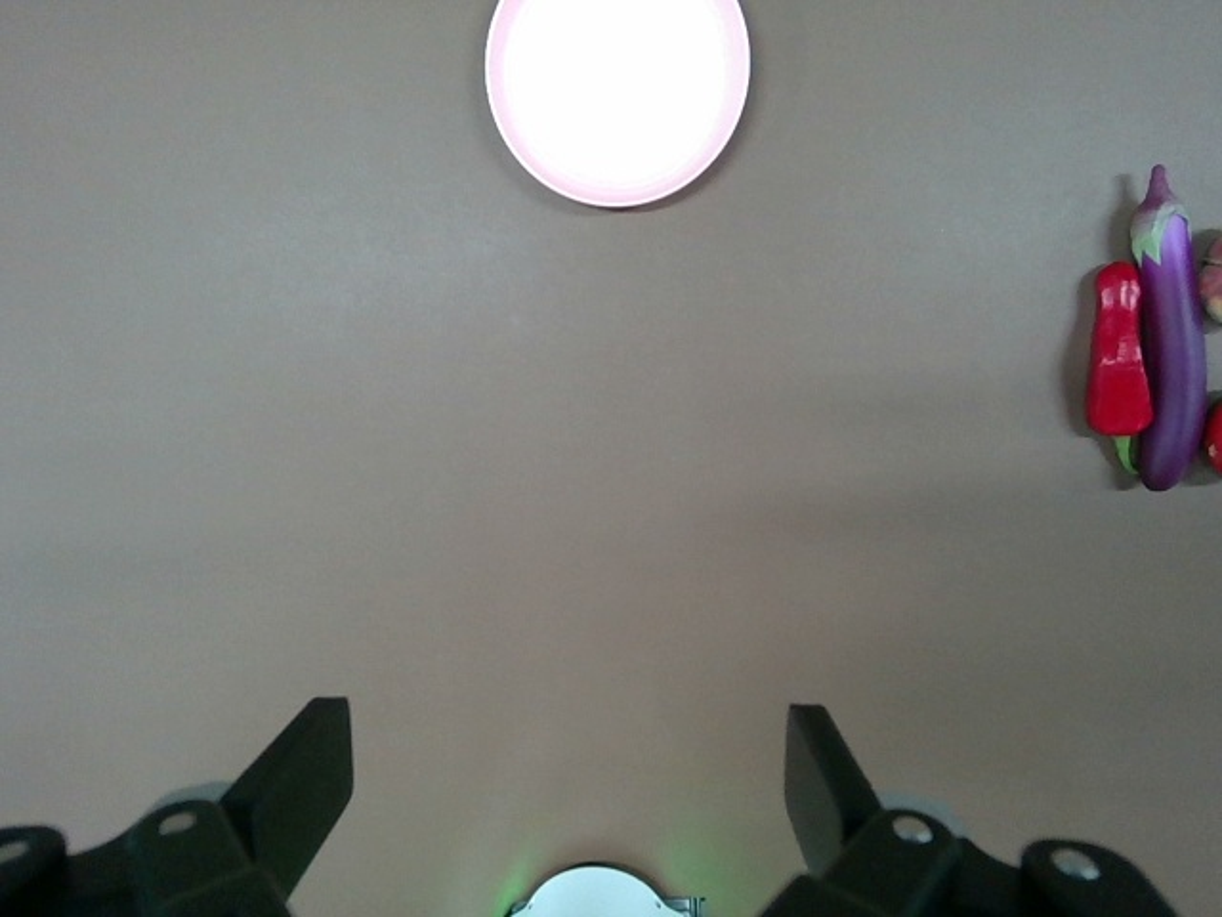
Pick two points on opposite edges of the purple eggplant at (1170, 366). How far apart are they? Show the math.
Physical size ≈ 24.8 cm
Edges: (1164, 167), (1174, 483)
Size in the image = √((1174 - 1164)² + (483 - 167)²) = 316 px
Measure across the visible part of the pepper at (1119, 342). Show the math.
Physical size ≈ 13.6 cm
Edges: (1119, 262), (1119, 436)
Size in the image = 436 - 262 = 174 px
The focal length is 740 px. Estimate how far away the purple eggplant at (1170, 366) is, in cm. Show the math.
Distance = focal length · physical size / size in the image = 740 · 24.8 / 316 = 58.1 cm
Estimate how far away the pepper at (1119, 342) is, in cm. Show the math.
Distance = focal length · physical size / size in the image = 740 · 13.6 / 174 = 57.8 cm
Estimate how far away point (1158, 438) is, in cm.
59.0
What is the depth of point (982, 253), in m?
0.591
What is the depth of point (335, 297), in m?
0.619
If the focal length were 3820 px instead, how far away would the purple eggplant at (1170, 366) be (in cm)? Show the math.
Distance = focal length · physical size / size in the image = 3820 · 24.8 / 316 = 299.8 cm
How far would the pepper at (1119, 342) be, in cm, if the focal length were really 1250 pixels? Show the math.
Distance = focal length · physical size / size in the image = 1250 · 13.6 / 174 = 97.7 cm
